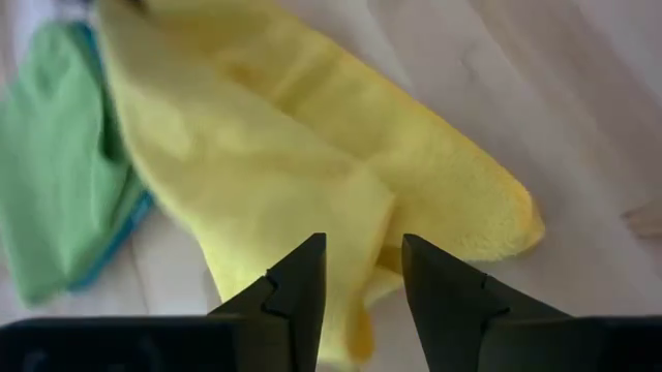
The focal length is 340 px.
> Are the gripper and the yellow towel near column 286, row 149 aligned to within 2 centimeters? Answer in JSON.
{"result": false}
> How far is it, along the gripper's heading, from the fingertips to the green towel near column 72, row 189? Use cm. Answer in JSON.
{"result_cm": 13.9}
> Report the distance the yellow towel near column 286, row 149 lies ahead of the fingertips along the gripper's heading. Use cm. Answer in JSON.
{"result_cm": 7.4}
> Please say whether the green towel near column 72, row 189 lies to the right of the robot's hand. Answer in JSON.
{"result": false}
